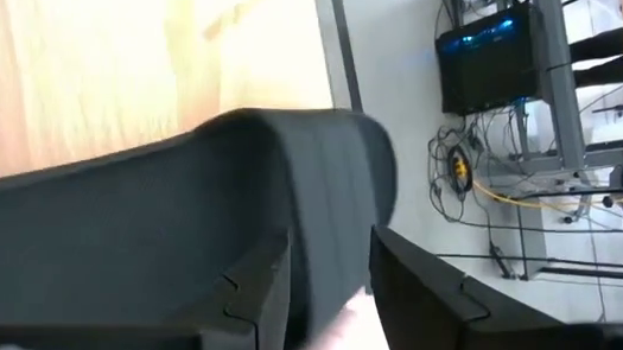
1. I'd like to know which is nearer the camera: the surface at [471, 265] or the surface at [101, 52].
the surface at [101, 52]
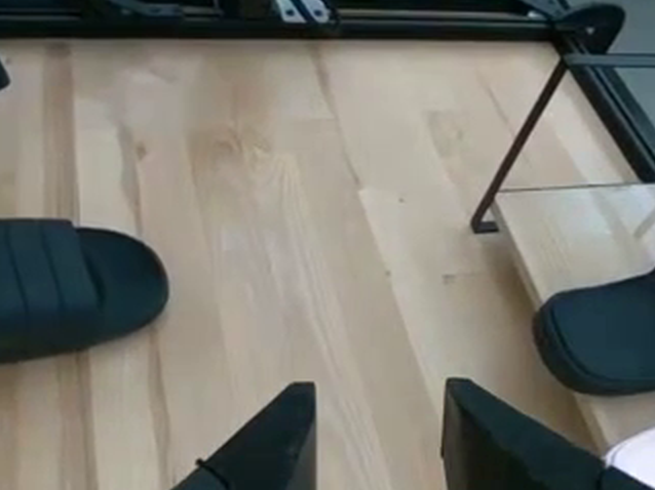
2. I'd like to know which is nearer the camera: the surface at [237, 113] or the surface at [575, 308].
the surface at [575, 308]
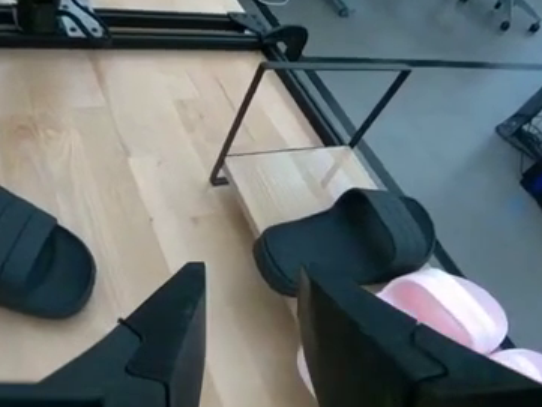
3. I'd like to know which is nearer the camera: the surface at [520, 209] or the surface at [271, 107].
the surface at [271, 107]
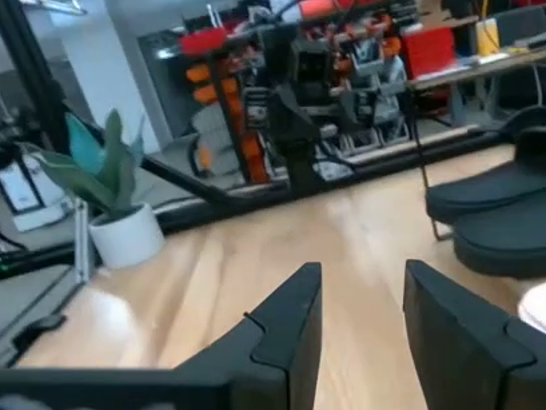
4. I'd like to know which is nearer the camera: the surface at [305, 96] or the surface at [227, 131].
the surface at [305, 96]
